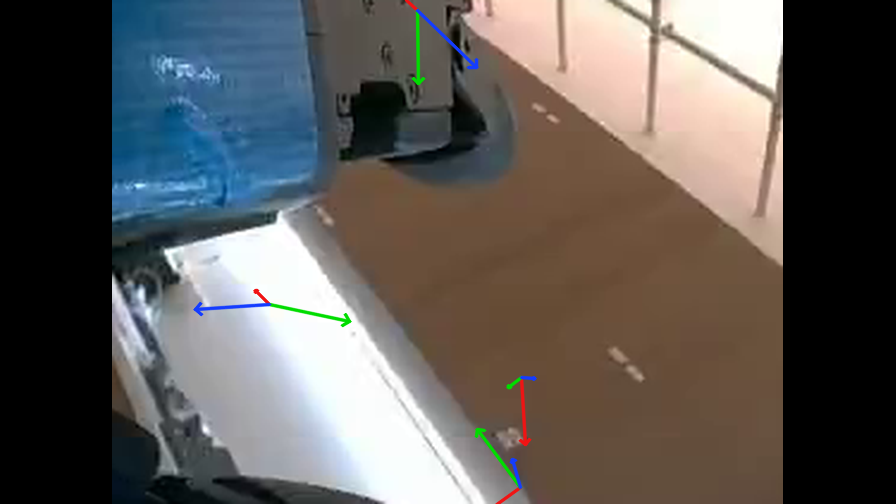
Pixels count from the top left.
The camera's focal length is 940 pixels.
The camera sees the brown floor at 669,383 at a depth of 2.42 m.
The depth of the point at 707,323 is 2.56 m.
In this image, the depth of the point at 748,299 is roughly 2.62 m.
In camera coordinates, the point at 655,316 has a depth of 2.60 m.
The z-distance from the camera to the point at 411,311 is 2.70 m.
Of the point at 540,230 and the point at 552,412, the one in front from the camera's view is the point at 552,412.
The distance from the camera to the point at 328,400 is 2.55 m.
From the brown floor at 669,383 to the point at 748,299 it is 0.37 m.
